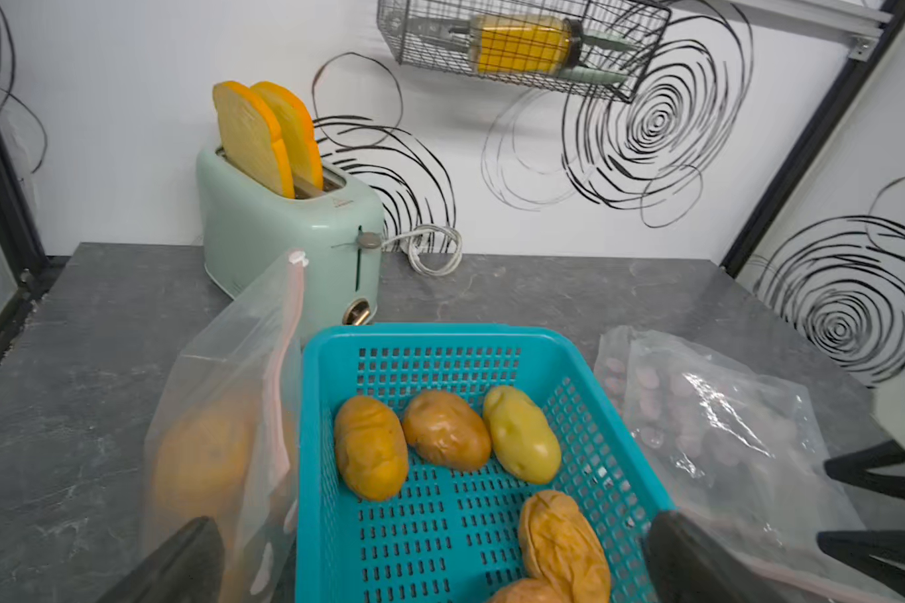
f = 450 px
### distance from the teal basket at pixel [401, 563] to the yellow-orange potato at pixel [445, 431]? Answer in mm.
103mm

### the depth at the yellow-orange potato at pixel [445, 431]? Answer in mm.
398mm

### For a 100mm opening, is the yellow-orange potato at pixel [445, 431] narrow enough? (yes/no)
yes

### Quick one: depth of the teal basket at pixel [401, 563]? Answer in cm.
36cm

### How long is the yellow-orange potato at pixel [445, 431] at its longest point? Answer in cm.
8cm

